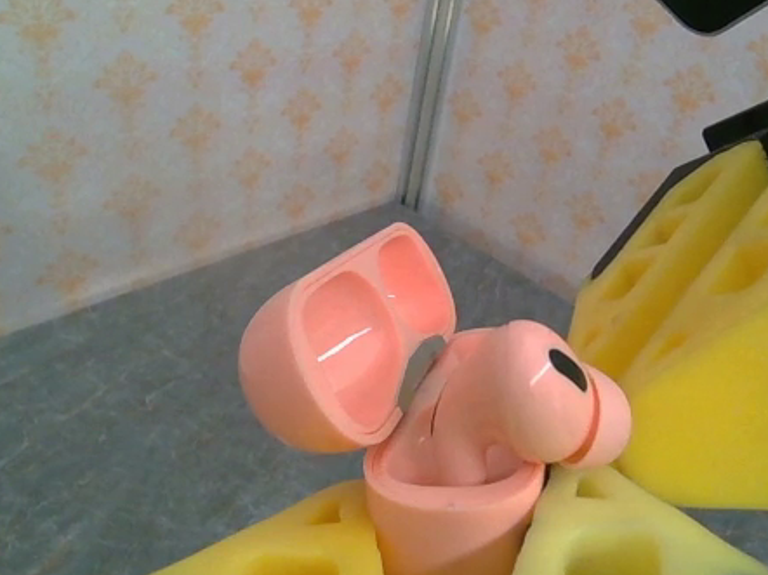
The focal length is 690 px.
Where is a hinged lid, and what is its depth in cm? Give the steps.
Location: (337, 356)
Edge pixels: (308, 273), (395, 421)
Apparent span = √((395 - 308)² + (421 - 273)²) = 172 px
True span ≈ 2.1 cm
Depth = focal length · true span / apparent span = 690 · 2.1 / 172 = 8.4 cm
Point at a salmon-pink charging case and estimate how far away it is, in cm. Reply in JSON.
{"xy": [442, 546], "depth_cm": 7.2}
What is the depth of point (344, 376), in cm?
8.5
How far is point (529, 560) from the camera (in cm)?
6.5
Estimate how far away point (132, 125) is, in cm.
65.8
